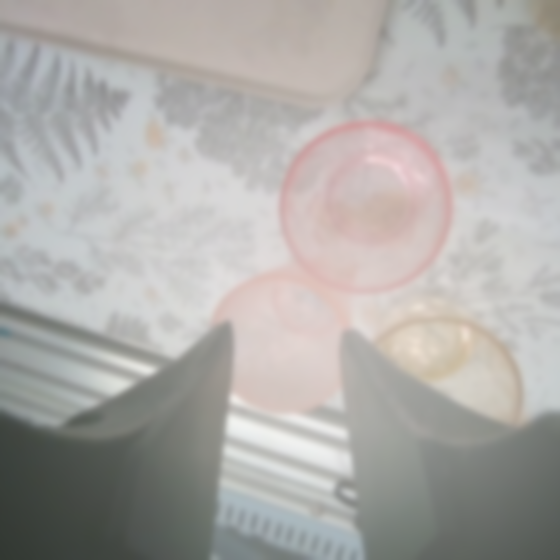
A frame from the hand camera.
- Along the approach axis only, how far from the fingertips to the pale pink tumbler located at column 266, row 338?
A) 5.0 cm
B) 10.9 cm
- A)
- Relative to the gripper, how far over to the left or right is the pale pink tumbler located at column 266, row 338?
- Left 1.2 cm.
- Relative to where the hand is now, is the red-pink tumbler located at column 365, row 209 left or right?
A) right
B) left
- A)
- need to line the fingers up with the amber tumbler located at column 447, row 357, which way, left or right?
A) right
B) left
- A)
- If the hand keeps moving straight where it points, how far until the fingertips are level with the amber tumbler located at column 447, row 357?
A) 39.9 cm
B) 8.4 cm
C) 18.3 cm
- B)
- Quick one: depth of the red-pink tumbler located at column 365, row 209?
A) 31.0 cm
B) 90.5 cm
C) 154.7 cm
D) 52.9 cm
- A)
